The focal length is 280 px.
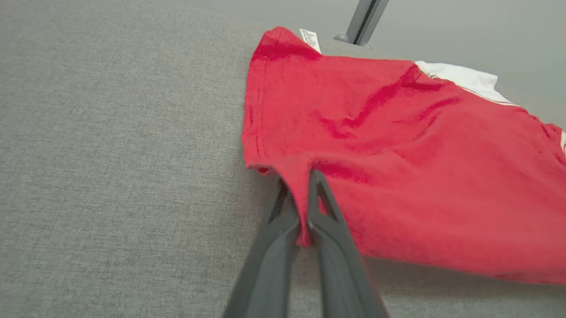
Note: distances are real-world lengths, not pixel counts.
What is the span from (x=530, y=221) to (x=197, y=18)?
0.423 metres

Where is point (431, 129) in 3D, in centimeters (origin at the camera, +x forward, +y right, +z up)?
(28.4, 15.7, 3.1)

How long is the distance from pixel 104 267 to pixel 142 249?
2.0cm

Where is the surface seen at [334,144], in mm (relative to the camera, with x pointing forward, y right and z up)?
(250, 47, 12)

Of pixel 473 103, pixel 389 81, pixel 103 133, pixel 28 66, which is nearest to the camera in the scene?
pixel 103 133

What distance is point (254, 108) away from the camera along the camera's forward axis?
25.5 centimetres

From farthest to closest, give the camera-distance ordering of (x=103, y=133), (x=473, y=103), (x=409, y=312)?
(x=473, y=103) → (x=103, y=133) → (x=409, y=312)

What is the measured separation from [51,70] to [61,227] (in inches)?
6.04

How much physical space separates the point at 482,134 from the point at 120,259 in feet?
1.152

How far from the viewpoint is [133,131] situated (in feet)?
0.728

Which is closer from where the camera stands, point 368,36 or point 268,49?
point 268,49

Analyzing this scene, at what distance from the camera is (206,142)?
0.227 m

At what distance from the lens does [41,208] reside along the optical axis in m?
0.177

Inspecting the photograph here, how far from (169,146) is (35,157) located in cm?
8.2

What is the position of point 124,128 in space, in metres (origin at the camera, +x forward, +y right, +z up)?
(0.223, -0.119, 0.023)

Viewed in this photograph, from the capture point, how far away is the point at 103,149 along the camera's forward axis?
0.208m

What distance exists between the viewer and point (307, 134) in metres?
0.250

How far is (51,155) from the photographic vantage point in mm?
199

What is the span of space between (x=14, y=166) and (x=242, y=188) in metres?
0.145

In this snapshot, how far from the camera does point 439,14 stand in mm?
639

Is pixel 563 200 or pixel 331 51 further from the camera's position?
pixel 331 51

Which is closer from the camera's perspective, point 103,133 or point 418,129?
point 103,133

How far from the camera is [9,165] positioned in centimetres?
19.0
